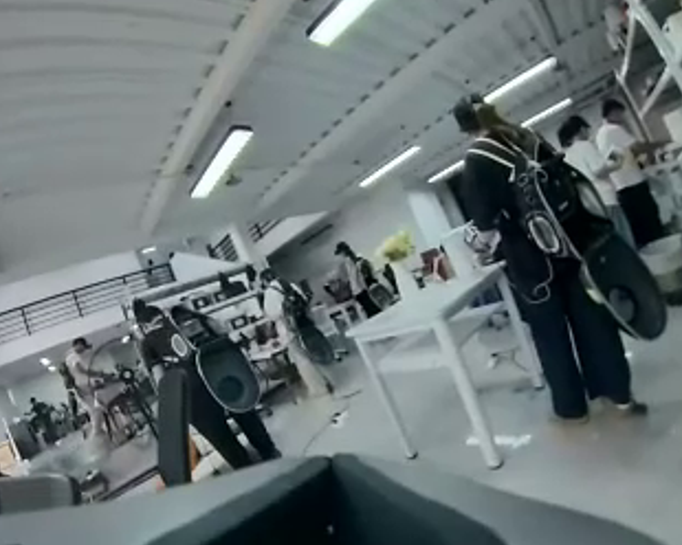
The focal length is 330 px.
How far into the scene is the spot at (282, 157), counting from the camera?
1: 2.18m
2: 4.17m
2
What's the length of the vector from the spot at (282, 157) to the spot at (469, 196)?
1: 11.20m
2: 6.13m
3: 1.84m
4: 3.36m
4
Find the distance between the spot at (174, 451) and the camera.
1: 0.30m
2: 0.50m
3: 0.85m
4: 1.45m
3
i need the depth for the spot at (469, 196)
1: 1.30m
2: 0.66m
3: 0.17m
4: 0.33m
1
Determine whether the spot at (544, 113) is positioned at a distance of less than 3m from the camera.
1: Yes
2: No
2
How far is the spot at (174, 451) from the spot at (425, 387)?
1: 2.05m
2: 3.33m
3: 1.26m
1
